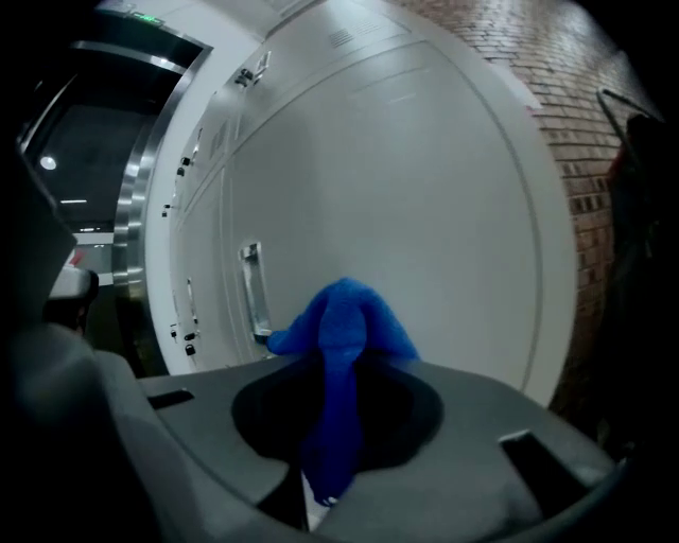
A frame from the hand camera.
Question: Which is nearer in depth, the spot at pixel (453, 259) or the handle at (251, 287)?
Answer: spot at pixel (453, 259)

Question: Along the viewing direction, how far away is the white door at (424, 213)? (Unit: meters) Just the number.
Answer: 0.081

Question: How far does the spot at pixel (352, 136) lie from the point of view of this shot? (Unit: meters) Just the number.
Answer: 0.096

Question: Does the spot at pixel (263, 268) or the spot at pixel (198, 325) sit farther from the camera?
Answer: spot at pixel (198, 325)

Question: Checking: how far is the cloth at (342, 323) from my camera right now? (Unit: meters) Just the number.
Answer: 0.089

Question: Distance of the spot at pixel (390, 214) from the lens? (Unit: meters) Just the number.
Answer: 0.090

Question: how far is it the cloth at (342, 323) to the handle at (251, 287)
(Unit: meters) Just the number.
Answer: 0.119

